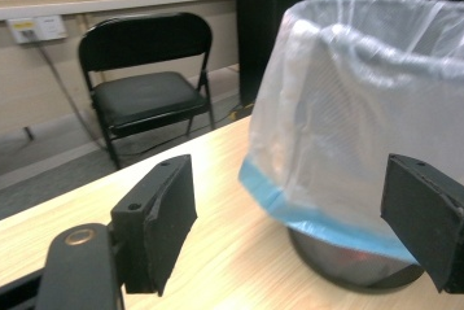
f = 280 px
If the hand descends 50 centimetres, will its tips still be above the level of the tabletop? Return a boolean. False.
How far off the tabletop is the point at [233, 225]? 0.0 centimetres.
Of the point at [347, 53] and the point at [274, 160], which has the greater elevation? The point at [347, 53].
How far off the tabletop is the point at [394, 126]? 23.3 centimetres.
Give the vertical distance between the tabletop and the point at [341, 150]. 19.9 centimetres.
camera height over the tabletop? 31.9 centimetres.
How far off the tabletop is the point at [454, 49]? 23.2 centimetres.
